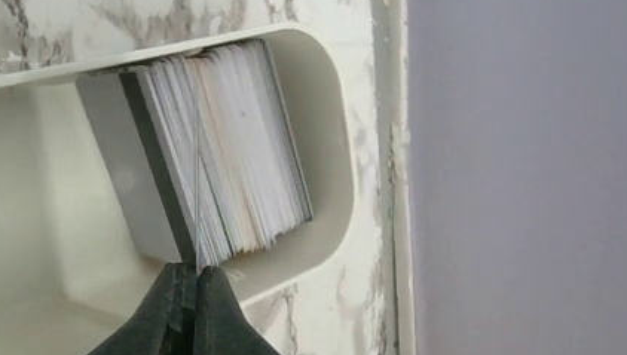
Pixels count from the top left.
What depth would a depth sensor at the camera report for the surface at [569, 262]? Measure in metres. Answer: 0.401 m.
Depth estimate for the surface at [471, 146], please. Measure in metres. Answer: 0.437 m.
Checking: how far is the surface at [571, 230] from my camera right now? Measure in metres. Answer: 0.398 m.
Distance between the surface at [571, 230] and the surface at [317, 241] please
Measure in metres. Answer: 0.182 m.
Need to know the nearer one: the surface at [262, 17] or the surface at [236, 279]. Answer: The surface at [236, 279].
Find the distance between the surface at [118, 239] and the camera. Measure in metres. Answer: 0.286 m.
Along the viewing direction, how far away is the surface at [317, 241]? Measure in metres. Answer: 0.290 m.
